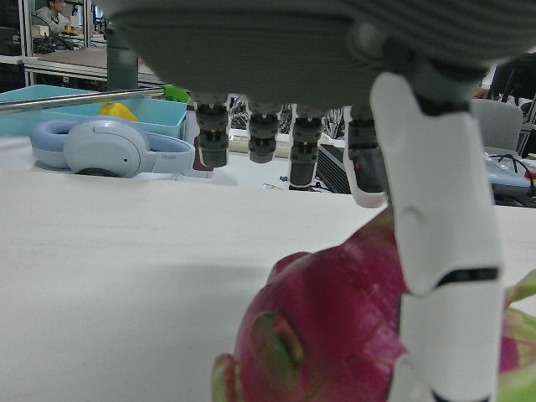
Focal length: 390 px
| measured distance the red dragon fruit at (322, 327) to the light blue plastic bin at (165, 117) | 0.790m |
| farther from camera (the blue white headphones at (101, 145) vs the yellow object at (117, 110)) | The yellow object |
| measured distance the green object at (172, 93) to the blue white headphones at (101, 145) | 0.530m |
